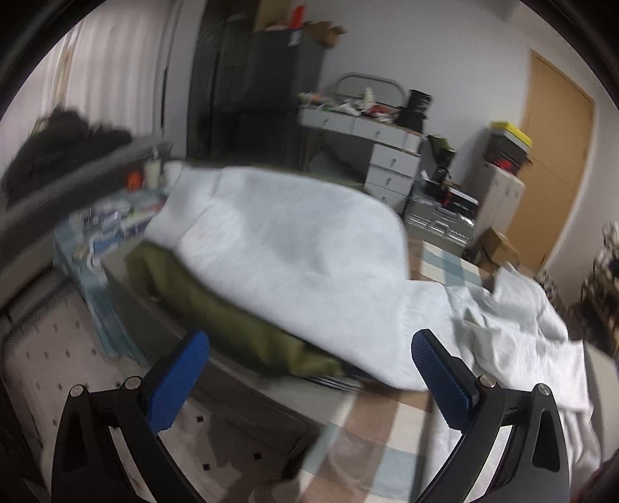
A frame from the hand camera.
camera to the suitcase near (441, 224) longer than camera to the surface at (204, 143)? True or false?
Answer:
False
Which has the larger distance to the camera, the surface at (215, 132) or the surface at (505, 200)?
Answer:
The surface at (215, 132)
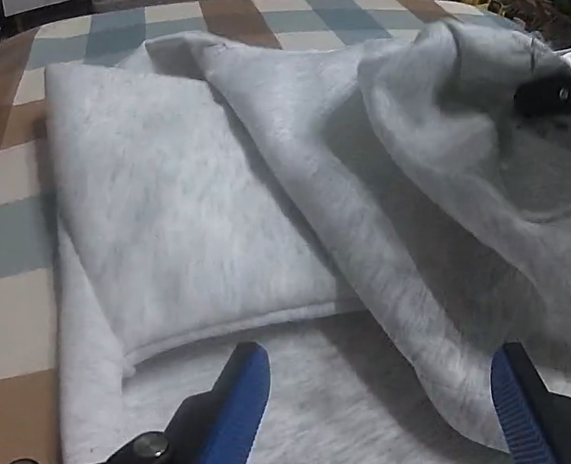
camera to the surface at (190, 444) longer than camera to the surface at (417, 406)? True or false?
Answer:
False
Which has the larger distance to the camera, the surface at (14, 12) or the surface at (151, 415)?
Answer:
The surface at (14, 12)
